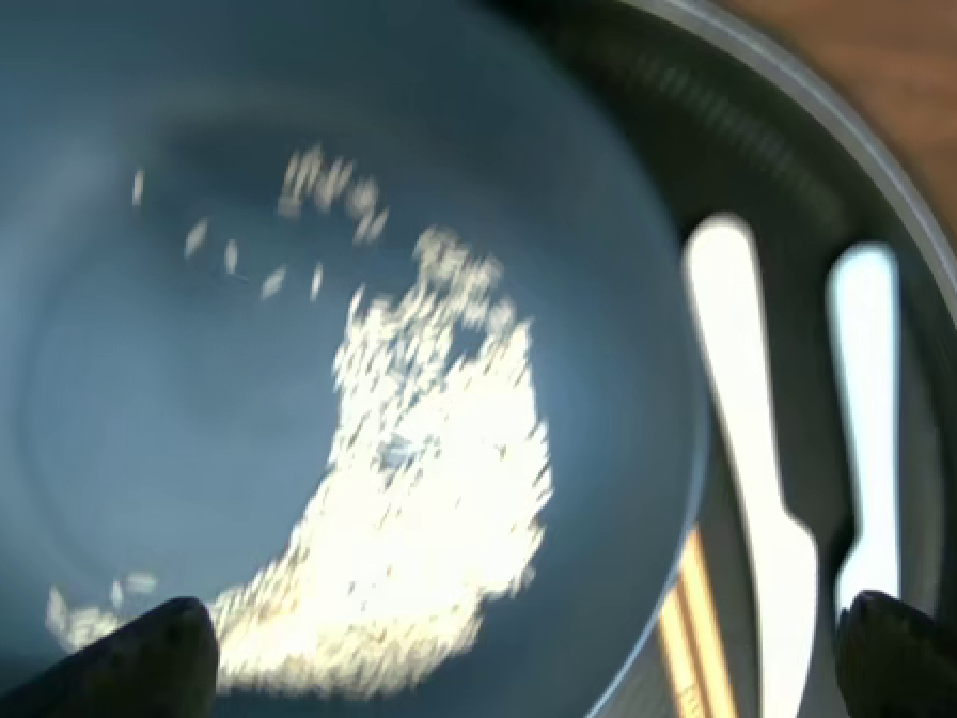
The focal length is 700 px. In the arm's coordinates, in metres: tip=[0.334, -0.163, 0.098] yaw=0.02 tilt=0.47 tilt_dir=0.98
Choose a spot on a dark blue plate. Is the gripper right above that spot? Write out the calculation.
Dark blue plate: at (161, 321)
Spot straight below the gripper: (421, 480)
Offset right in the image: about -0.064 m
Offset up in the image: about 0.043 m
Image right, in the arm's axes = (cos(yaw), sin(yaw)) = (cos(0.02), sin(0.02)) = (1.000, 0.020)
Image up, in the arm's axes = (-sin(yaw), cos(yaw)) = (-0.020, 1.000)
Move = offset right * image right + offset up * image up = -0.064 * (1.000, 0.020) + 0.043 * (-0.020, 1.000) = (-0.065, 0.042) m
Goal = tip + move = (0.334, -0.163) + (-0.065, 0.042) = (0.269, -0.121) m
Length of the move = sqrt((-0.065)^2 + 0.042^2) = 0.077 m
Lined up (within 0.02 m)? 0.077 >= 0.02, so no
